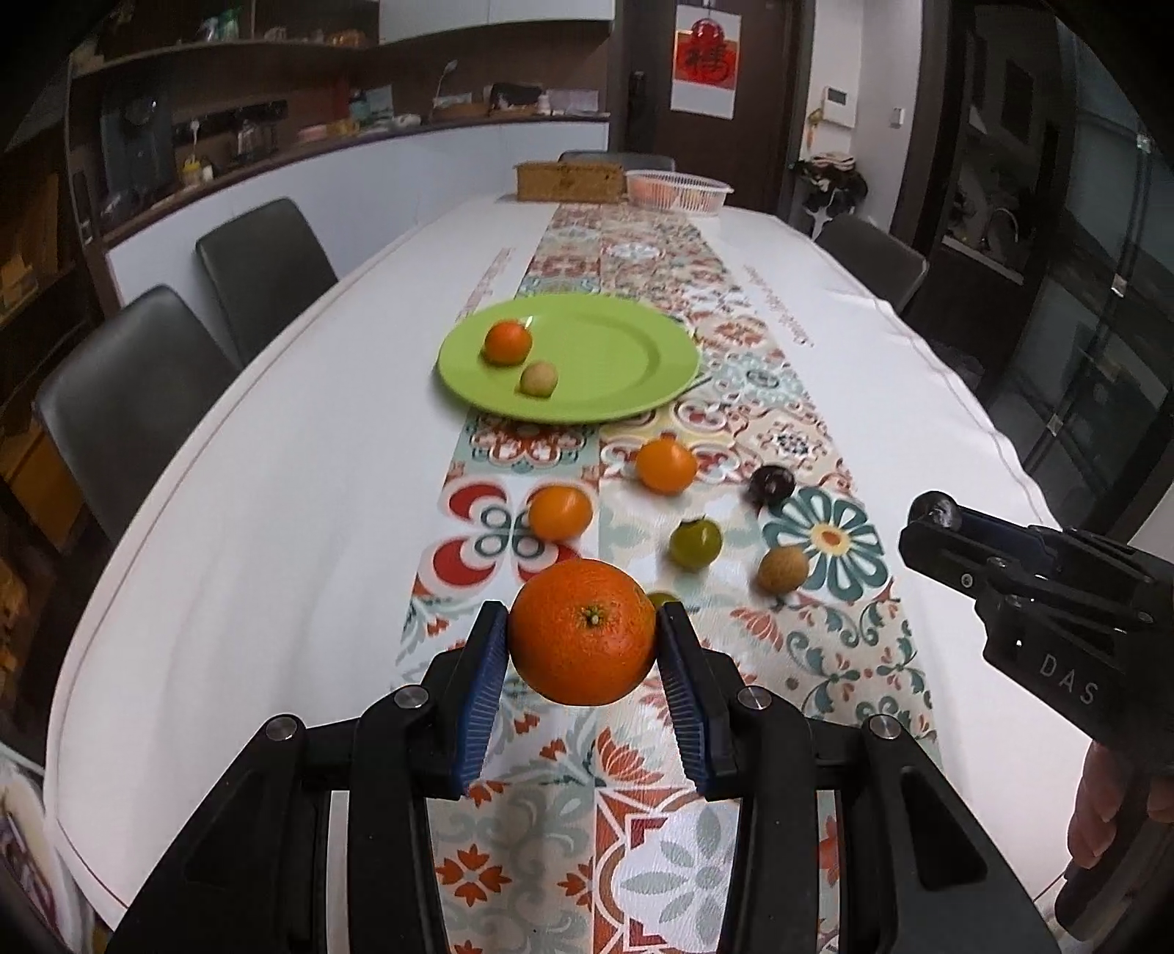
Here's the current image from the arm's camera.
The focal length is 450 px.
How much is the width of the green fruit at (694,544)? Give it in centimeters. I'd estimate 2.7 cm.
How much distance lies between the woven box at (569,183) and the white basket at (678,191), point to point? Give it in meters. Looks like 0.256 m.
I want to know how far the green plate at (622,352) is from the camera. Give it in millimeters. Looks like 386 mm.
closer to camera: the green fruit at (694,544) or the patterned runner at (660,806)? the patterned runner
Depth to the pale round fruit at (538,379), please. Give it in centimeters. Its depth is about 32.2 cm.
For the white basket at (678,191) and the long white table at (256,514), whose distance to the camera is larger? I'd go with the white basket.
